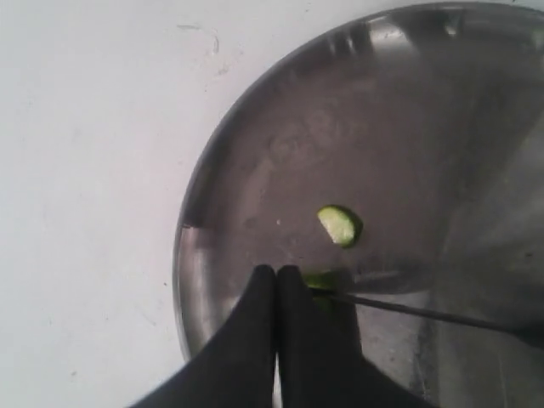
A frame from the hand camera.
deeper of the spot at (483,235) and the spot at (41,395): spot at (41,395)
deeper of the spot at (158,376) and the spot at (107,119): spot at (107,119)
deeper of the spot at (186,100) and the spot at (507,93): spot at (186,100)
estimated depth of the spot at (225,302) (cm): 22.0
